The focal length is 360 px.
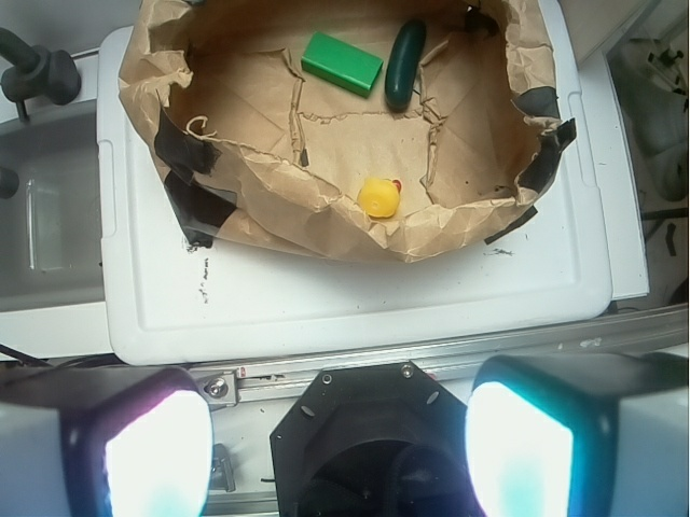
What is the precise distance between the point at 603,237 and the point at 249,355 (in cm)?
30.8

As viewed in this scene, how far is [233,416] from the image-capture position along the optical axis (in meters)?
0.28

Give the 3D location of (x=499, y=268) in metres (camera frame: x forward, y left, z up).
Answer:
(0.284, -0.138, -0.004)

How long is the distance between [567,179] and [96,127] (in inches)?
16.09

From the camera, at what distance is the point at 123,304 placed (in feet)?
0.94

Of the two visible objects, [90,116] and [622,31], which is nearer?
[622,31]

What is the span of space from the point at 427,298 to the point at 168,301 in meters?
0.21

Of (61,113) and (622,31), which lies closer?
(622,31)

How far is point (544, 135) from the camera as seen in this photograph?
17.4 cm

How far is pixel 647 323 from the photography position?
10.93 inches

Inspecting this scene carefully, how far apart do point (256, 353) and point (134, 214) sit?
155 mm

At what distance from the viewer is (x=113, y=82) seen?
30.2cm

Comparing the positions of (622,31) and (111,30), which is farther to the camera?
(111,30)

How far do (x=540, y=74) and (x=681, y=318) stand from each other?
0.857ft

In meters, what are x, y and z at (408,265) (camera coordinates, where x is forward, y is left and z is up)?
(0.285, -0.063, -0.001)

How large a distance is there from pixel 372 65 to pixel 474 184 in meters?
0.13

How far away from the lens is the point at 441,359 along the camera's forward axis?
28.0cm

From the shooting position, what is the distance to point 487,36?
10.79 inches

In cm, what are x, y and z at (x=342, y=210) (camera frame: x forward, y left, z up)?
(18.2, -0.7, 2.7)

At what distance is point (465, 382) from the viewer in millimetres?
279

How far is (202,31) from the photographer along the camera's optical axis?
0.904 ft
